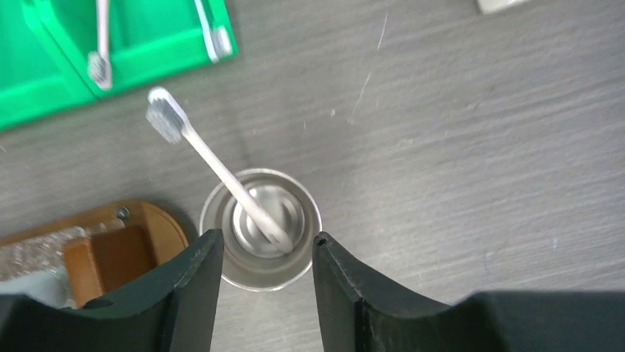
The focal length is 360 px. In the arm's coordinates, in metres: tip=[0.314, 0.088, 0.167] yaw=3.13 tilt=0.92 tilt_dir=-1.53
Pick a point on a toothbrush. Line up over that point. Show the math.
Toothbrush: at (167, 117)
Where the gripper would land: (280, 224)
Error right in the picture ≈ -0.045 m
Error up in the picture ≈ 0.054 m
Picture right, in the arm's axes = (cos(yaw), sin(yaw)) = (cos(3.13), sin(3.13)) = (-1.000, 0.012)
Picture up, in the arm's axes = (-sin(yaw), cos(yaw)) = (-0.012, -1.000)
Move = error right × picture right + error up × picture up = -0.045 × (-1.000, 0.012) + 0.054 × (-0.012, -1.000) = (0.044, -0.055) m
Goal = tip + move = (0.314, 0.088) + (0.044, -0.055) = (0.358, 0.033) m
Distance to move = √(0.044² + (-0.055)²) = 0.070 m
Already lined up (within 0.02 m)? 0.070 ≥ 0.02, so no
